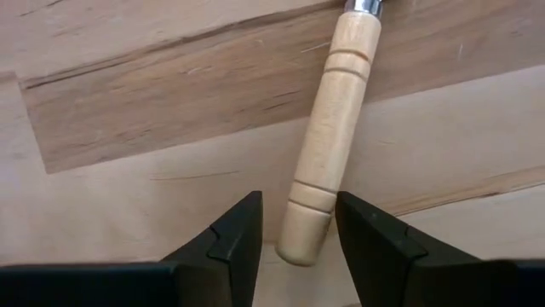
[request] Looking down from my wrist, is the wooden handle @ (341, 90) off to my left? Write 1 for yes and 0 for no.
[reply] 0
[request] State the up/down offset of the wooden handle from the gripper's pointing line in the gripper frame.
[reply] Up by 42 mm.
[request] How much reach is still needed along the approach axis to get level with the wooden handle?
[reply] 7 mm.
